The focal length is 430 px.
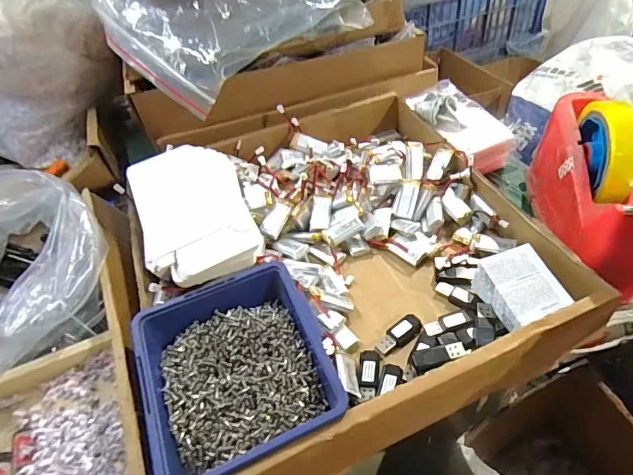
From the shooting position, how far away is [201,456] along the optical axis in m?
0.29

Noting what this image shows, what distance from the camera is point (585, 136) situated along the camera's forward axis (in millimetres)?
392

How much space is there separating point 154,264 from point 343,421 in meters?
0.21

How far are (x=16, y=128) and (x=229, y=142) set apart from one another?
286mm

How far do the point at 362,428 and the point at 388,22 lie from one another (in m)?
0.50

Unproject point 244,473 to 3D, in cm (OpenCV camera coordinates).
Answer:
(-4.1, 14.2, 26.3)

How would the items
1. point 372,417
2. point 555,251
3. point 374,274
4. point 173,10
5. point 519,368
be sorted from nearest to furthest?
1. point 372,417
2. point 519,368
3. point 555,251
4. point 374,274
5. point 173,10

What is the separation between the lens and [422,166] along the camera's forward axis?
467mm

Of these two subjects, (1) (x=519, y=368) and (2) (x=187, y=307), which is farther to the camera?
(2) (x=187, y=307)

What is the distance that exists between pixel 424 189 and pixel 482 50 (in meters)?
1.31

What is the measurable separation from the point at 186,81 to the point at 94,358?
0.876 feet

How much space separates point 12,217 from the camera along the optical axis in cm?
45.5

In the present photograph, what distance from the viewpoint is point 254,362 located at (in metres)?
0.34

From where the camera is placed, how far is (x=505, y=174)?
1.662 feet

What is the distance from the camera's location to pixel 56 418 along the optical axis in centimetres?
35.6

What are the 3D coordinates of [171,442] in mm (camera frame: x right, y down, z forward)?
(-91, 133, 290)

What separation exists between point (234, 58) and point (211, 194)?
142 mm

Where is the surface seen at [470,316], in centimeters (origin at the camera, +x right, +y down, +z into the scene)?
(13.3, 6.8, 35.4)

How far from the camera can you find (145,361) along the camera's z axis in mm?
324

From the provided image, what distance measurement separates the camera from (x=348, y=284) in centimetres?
41.2

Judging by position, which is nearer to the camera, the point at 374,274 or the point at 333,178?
the point at 374,274

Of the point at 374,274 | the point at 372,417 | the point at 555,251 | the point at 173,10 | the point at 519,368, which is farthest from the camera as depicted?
the point at 173,10

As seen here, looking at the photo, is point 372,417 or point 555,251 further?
point 555,251
